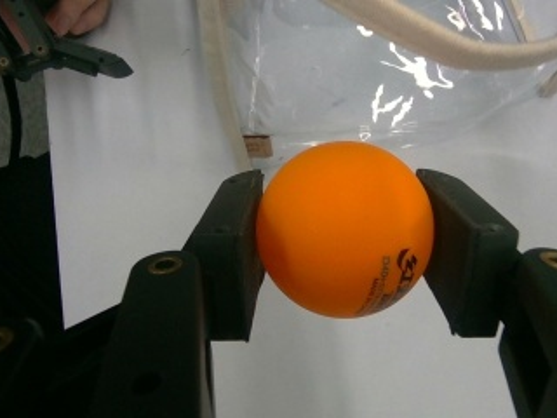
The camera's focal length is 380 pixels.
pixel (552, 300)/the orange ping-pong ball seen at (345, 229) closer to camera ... pixel (552, 300)
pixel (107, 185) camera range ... 32.7 centimetres
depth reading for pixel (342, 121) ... 29.9 centimetres
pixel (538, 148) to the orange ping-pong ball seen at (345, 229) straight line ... 26.3 centimetres
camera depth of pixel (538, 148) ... 26.6 centimetres
